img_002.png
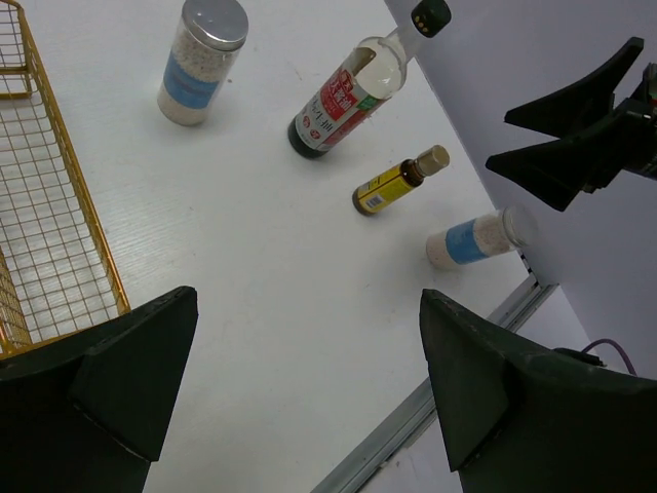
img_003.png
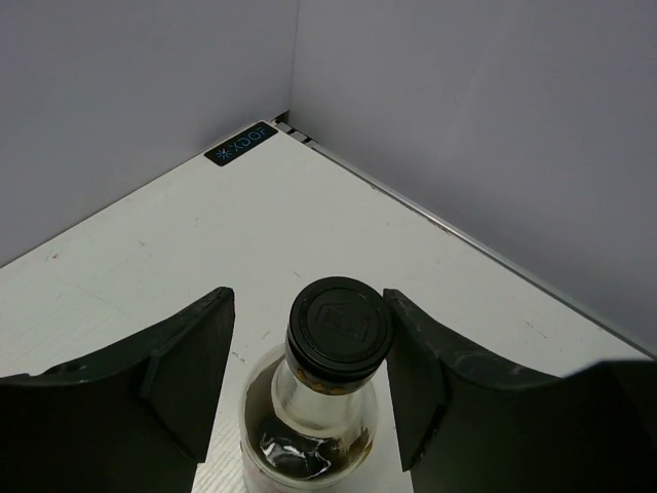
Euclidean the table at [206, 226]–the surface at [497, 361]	40 cm
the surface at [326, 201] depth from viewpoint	49 cm
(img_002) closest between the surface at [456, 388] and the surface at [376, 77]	The surface at [456, 388]
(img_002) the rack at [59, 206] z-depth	39 cm
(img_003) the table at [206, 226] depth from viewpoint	44 cm
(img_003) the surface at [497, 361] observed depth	8 cm
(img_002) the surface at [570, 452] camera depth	6 cm
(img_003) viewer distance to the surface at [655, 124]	35 cm
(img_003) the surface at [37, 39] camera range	30 cm
